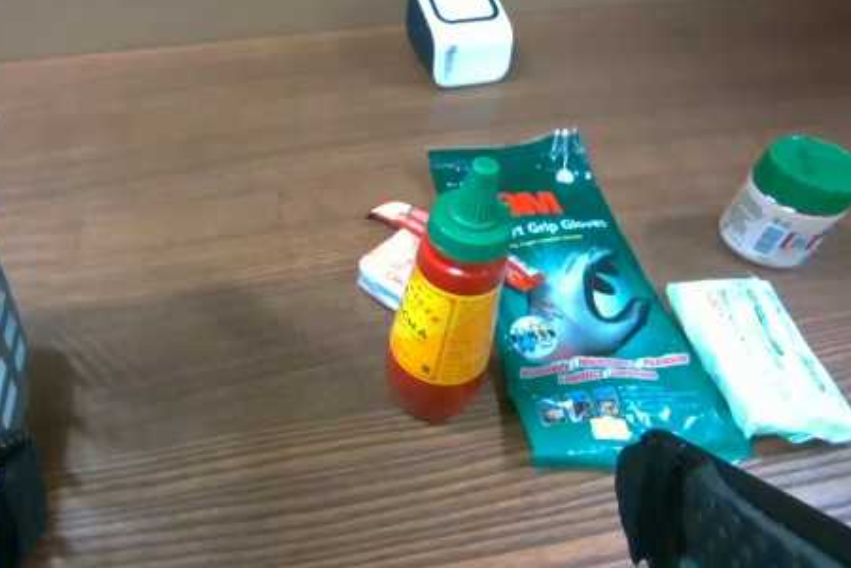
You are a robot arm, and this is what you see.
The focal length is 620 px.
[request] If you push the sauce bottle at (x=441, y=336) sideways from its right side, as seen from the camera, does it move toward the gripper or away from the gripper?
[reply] Toward the gripper
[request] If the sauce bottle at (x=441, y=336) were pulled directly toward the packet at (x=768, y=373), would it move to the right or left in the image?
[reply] Right
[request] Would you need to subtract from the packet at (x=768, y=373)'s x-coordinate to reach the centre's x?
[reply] Yes
